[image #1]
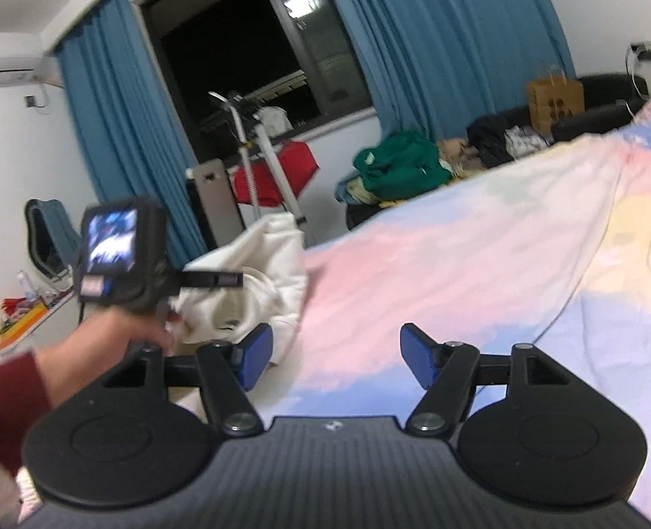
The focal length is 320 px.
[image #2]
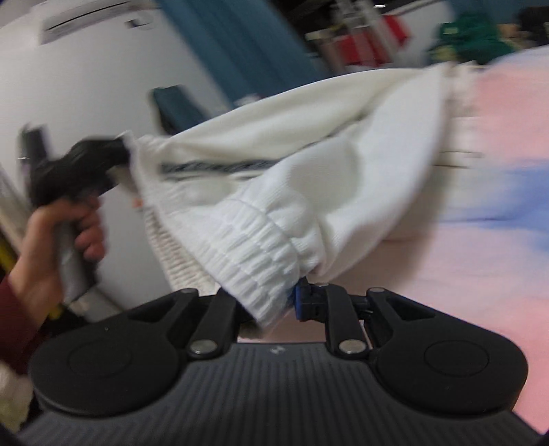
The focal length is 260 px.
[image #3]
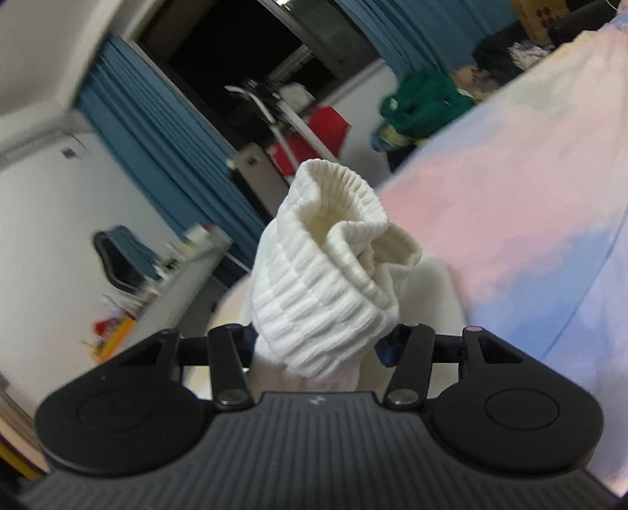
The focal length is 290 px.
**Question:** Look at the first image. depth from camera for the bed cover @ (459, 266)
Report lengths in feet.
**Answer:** 1.3 feet

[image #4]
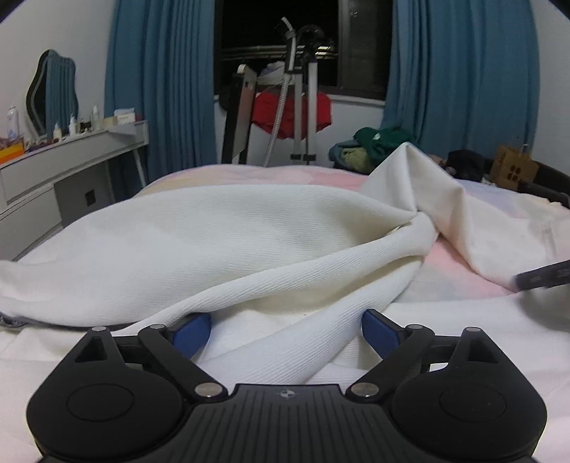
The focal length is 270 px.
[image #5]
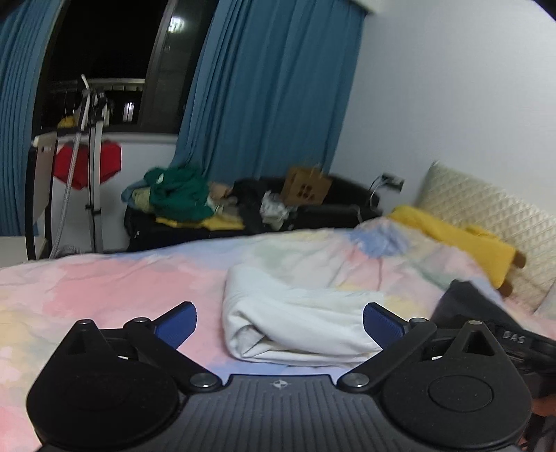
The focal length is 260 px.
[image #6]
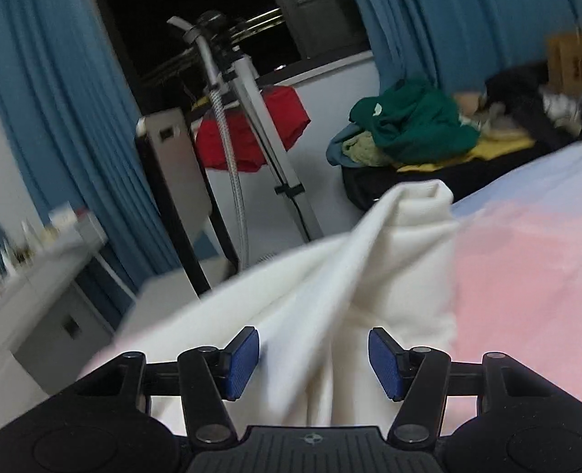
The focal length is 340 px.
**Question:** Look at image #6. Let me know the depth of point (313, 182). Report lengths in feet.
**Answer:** 5.6 feet

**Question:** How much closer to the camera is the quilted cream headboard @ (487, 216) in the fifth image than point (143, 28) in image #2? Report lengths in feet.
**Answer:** 1.4 feet

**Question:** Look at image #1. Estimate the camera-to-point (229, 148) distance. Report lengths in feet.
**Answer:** 7.3 feet

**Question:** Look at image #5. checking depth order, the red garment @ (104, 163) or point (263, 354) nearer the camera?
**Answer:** Point (263, 354)

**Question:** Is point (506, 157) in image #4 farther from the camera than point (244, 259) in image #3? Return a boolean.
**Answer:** False

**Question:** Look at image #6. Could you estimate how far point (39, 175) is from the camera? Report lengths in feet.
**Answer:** 5.4 feet

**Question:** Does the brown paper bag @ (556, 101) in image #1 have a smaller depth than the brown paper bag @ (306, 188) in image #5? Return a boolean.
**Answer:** True

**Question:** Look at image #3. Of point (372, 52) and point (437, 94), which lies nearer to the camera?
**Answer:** Point (437, 94)

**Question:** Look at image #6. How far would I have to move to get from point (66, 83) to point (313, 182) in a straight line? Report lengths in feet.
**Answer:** 5.0 feet

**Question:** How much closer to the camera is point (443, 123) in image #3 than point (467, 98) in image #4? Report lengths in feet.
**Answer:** 1.0 feet

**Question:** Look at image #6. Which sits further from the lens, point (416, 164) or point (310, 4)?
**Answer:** Point (310, 4)

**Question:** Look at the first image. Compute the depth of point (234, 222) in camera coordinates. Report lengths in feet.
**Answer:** 4.6 feet

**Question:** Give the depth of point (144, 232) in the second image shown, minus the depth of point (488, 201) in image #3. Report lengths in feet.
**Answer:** 3.9 feet

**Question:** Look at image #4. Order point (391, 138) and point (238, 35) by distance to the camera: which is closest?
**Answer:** Point (391, 138)

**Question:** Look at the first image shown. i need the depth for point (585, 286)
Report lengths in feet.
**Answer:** 0.9 feet

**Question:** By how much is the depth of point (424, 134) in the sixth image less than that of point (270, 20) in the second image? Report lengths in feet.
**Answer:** 1.5 feet

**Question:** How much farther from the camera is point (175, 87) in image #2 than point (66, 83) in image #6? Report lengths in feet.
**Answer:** 1.0 feet

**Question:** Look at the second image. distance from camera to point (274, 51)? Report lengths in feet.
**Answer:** 5.6 feet

